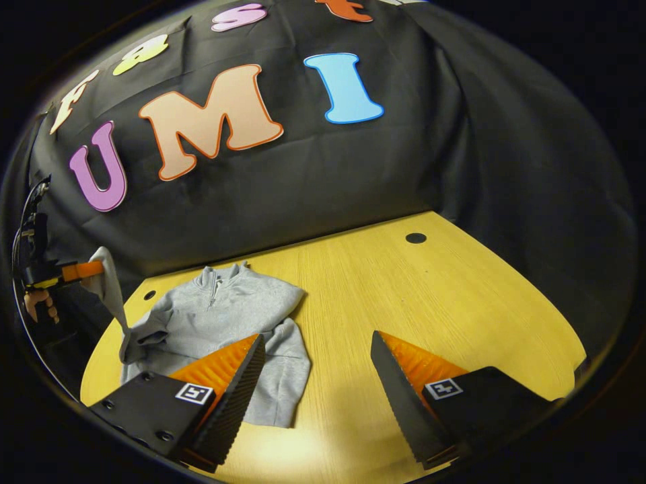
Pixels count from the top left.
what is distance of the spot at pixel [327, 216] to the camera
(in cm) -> 63.2 centimetres
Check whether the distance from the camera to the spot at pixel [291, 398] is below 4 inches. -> no
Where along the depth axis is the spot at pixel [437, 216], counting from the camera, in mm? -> 624 millimetres
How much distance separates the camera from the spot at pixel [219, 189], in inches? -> 21.8 inches
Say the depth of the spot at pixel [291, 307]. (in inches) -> 14.9 inches
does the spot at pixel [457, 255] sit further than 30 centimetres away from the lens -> yes
